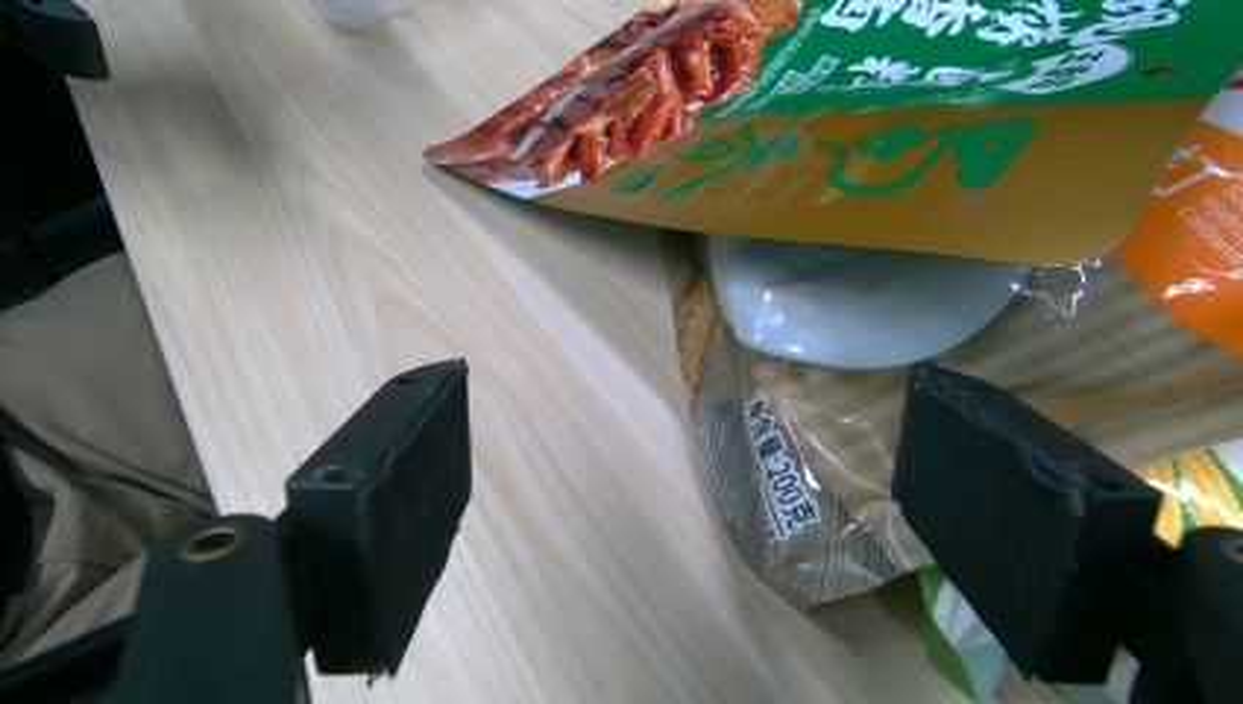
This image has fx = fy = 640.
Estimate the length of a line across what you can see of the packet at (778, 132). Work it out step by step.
Real size ≈ 22.1 cm
Edges: (470, 132), (1182, 132)
Size in pixels = 1182 - 470 = 712 px
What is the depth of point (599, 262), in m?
0.216
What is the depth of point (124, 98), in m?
0.296
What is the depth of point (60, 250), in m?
1.025
